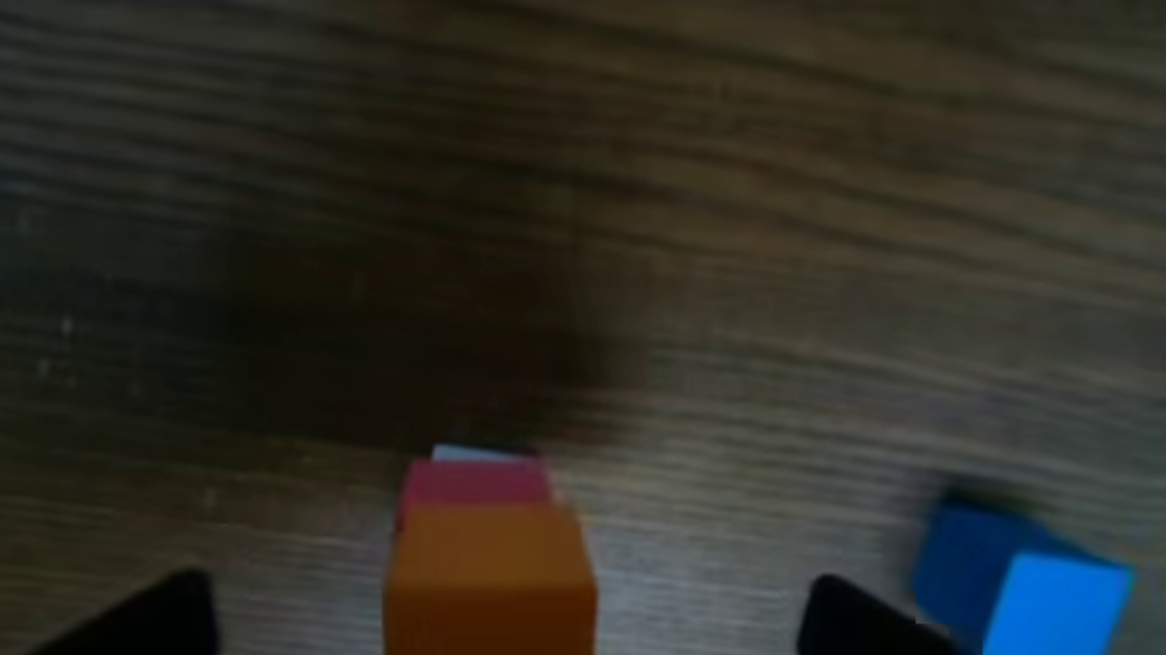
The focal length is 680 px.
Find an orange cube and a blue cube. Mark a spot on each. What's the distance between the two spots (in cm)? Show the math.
Orange cube: at (489, 585), depth ≈ 8.0 cm
Blue cube: at (1027, 597), depth ≈ 14.0 cm
Difference in the image plane ≈ 11.4 cm
Depth difference = 14.0 − 8.0 = 6.0 cm
Distance = √(difference in the image plane² + depth difference²) = √(11.4² + 6.0²) = 12.9 cm
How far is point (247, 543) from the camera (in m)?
0.16
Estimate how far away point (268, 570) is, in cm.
16.1
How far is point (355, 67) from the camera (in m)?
0.14
